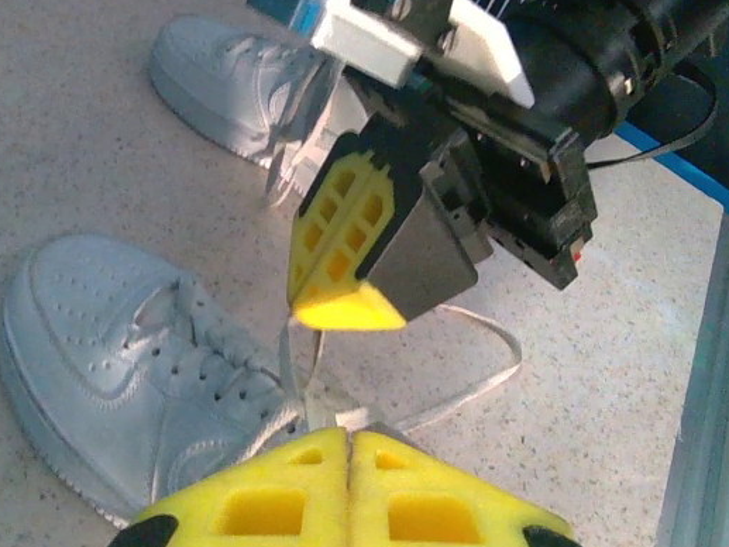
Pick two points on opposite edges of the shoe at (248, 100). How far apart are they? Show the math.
True size ~ 8.9 cm
Edge pixels: (221, 145), (283, 43)
Size in pixels = sqrt((283 - 221)**2 + (145 - 43)**2) = 119 px
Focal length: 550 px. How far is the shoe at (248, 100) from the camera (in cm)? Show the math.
Distance = focal length * true size / size in pixels = 550 * 8.9 / 119 = 41.1 cm
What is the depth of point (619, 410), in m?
0.394
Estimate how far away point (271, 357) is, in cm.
22.4
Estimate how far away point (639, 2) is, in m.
0.181
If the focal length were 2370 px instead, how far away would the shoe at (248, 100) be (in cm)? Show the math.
Distance = focal length * true size / size in pixels = 2370 * 8.9 / 119 = 177.3 cm
